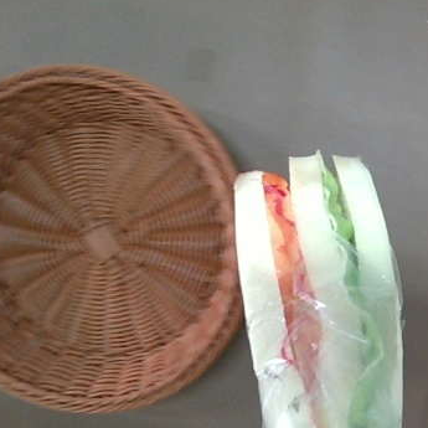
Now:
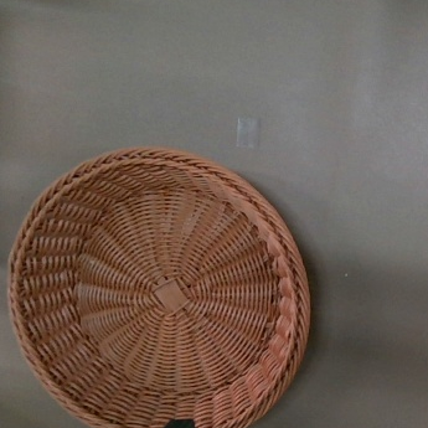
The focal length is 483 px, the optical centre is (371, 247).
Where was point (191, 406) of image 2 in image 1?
[119, 368]
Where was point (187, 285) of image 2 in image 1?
[122, 231]
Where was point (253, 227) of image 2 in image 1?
[199, 169]
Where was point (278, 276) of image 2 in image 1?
[223, 224]
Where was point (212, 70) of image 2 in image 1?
out of view
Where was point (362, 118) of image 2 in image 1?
[325, 54]
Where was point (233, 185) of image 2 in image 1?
[173, 113]
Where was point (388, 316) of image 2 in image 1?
hidden
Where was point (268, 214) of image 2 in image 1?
[212, 148]
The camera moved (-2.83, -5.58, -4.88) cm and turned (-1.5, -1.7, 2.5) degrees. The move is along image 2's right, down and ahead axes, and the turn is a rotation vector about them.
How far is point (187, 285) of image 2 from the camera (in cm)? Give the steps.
Same point in image 1: (122, 231)
Lens distortion: small
Corrected for the turn = (122, 231) rotated by (1.5, 1.7, -2.5) degrees = (139, 229)
Shift in y = 229 − 285 = -56 px
Pixels from centre = 229 − 247 = -18 px
Depth = (focal length × move down − pixels from centre × move ahead) / shift = (483 × (-5.58) − (-18) × (-4.88)) / (-56) = (-2695.14 − 87.84) / (-56) = -2782.98 / (-56) = 49.7 cm
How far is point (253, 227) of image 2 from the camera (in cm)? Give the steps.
Same point in image 1: (199, 169)
Lens distortion: small
Corrected for the turn = (199, 169) rotated by (1.5, 1.7, -2.5) degrees = (211, 164)
Shift in y = 164 − 227 = -63 px
Pixels from centre = 164 − 247 = -83 px
Depth = (focal length × move down − pixels from centre × move ahead) / shift = (483 × (-5.58) − (-83) × (-4.88)) / (-63) = (-2695.14 − 405.04) / (-63) = -3100.18 / (-63) = 49.2 cm
